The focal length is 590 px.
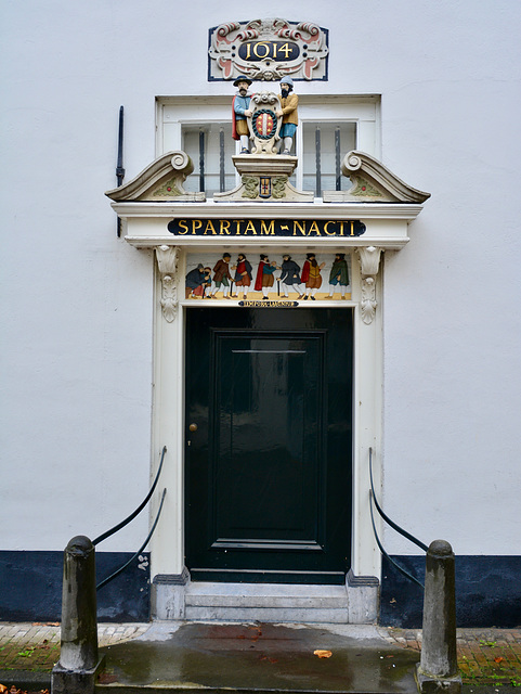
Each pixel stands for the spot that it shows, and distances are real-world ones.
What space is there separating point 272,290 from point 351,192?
104cm

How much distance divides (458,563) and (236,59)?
460cm

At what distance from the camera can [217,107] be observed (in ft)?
16.8

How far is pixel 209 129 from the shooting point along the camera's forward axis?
5.21 meters

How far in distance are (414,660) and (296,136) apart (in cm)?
427

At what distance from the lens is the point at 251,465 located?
5172 millimetres

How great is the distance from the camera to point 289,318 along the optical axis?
5137 millimetres

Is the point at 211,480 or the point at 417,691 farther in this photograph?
the point at 211,480

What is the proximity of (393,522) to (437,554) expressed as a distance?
1.14 meters

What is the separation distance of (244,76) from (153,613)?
14.9 feet

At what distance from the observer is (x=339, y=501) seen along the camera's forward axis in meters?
5.12

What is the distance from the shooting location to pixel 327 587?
199 inches

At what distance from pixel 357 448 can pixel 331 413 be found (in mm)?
378

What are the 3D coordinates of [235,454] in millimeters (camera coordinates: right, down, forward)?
(-220, 952, 5176)

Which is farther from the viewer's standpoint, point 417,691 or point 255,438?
point 255,438

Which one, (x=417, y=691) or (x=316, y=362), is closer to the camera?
(x=417, y=691)

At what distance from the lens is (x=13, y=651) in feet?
14.5

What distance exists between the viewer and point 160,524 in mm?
4980

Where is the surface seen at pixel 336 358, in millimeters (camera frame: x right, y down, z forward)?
(663, 99, 5125)

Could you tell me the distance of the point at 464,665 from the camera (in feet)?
13.9

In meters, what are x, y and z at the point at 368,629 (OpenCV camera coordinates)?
(0.88, 2.28, 4.74)
